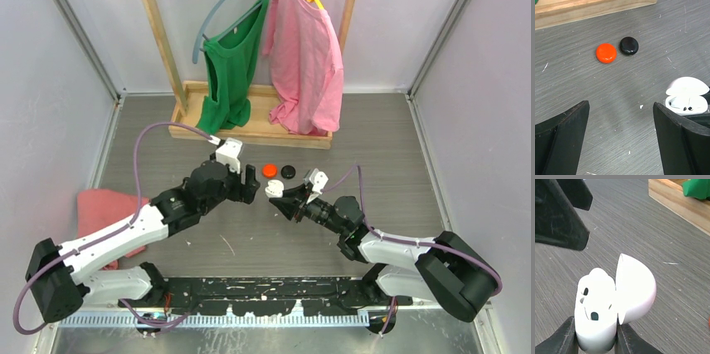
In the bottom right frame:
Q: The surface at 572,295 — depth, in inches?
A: 14.9 inches
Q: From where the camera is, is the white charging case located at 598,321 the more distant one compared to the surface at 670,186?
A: no
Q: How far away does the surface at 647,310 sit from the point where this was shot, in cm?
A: 11.3 centimetres
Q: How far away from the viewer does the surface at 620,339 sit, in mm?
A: 104 millimetres
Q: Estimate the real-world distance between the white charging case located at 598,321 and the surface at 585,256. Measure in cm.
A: 35.0 centimetres
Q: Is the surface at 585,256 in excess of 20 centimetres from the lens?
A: yes
